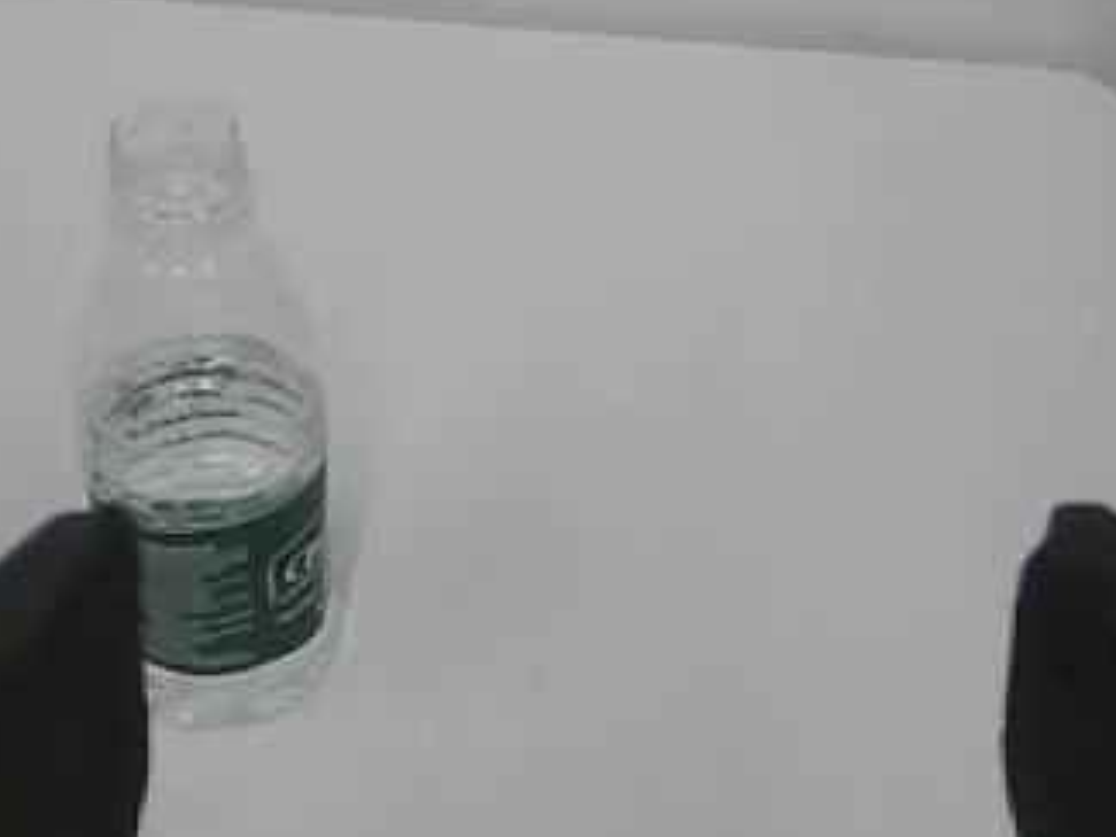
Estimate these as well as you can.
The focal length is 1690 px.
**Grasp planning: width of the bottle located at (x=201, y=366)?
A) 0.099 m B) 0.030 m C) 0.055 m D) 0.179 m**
C) 0.055 m

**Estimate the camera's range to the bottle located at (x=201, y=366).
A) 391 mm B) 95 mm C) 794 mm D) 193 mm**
A) 391 mm

